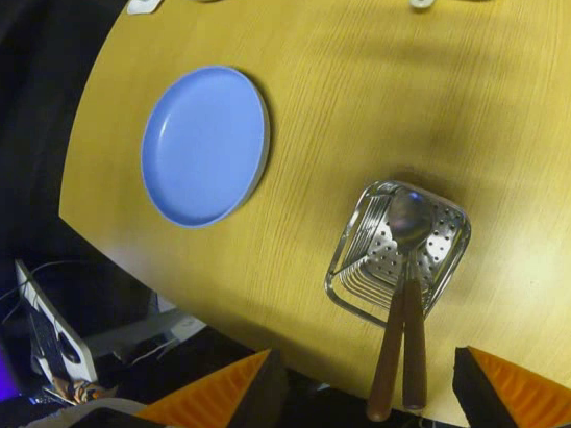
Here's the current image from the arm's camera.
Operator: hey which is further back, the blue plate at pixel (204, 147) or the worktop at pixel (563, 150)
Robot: The blue plate
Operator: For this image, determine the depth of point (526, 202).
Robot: 9 in
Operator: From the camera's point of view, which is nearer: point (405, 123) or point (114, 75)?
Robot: Point (405, 123)
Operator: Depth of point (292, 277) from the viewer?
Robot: 14 in
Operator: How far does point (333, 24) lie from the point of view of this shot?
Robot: 13 in
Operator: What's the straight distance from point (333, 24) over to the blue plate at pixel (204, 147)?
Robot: 9 in
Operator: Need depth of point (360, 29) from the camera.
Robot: 12 in
